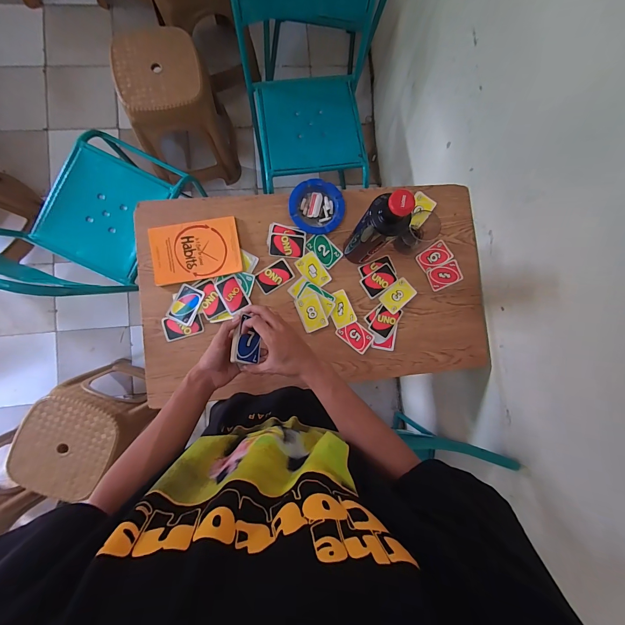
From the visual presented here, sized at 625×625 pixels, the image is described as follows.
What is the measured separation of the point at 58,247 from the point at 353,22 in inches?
42.79

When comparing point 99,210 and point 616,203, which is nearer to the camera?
point 616,203

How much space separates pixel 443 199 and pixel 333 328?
0.426 meters

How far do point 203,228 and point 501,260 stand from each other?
675mm

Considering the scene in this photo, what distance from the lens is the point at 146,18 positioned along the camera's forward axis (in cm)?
145.2

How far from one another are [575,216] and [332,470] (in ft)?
1.857

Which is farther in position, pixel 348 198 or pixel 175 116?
pixel 175 116

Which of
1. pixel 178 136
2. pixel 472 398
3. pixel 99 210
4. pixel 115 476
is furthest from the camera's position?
pixel 178 136

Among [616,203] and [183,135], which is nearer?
[616,203]

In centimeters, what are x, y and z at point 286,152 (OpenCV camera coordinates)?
(-8.4, -51.8, 99.0)

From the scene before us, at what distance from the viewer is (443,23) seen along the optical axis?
31.23 inches

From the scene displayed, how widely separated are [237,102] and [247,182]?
326mm

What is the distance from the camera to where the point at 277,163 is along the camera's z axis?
3.201 feet

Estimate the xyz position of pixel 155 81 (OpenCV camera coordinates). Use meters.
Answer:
(-0.481, -0.708, 0.937)

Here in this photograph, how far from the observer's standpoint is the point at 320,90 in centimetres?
101.6

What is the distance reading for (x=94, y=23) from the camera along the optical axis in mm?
1355

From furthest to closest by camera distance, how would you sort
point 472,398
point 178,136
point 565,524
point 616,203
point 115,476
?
point 178,136 > point 472,398 > point 565,524 > point 616,203 > point 115,476

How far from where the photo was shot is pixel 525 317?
24.51 inches

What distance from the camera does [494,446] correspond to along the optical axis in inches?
30.56

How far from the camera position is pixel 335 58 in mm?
1420

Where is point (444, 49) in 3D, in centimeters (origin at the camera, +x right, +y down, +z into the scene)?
(34.3, -68.3, 79.4)

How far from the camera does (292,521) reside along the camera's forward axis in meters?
0.258

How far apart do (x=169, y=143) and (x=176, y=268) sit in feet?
3.116
